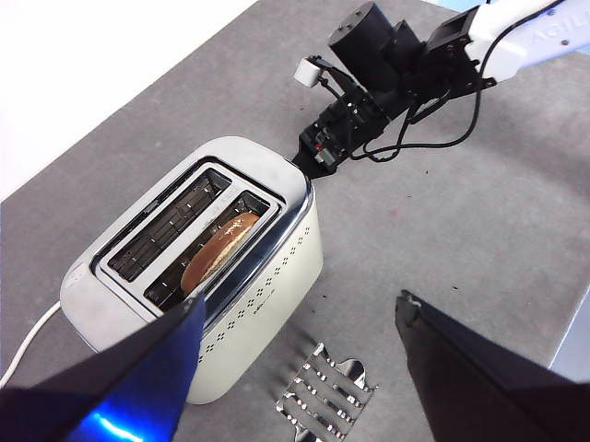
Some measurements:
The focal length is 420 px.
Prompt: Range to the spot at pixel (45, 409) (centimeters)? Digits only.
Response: 6.2

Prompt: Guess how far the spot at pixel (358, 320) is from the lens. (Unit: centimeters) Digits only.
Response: 52.2

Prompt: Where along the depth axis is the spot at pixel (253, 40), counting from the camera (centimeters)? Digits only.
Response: 84.8

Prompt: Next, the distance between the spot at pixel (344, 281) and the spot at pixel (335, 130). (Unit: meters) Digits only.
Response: 0.197

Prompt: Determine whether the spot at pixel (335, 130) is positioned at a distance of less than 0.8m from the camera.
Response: Yes

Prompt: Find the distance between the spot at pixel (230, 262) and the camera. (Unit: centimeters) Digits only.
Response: 38.1

